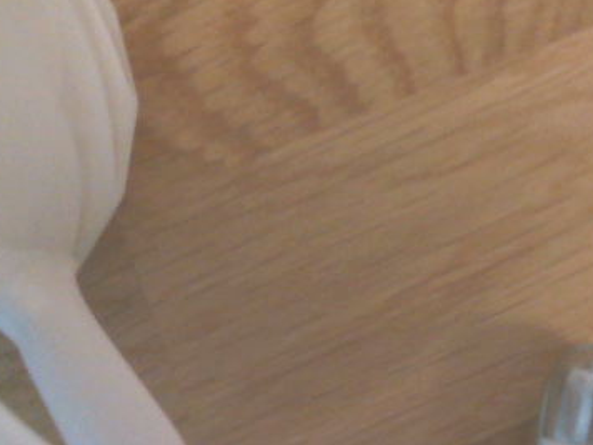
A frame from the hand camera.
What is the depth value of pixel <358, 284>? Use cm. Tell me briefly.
Pixel <358, 284> lies at roughly 15.2 cm from the camera.
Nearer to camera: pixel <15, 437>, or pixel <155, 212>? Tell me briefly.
Between pixel <15, 437> and pixel <155, 212>, the one that comes first in depth is pixel <15, 437>.
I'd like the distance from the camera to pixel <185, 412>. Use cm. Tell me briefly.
Pixel <185, 412> sits 15.4 cm from the camera.
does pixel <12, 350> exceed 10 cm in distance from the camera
Yes
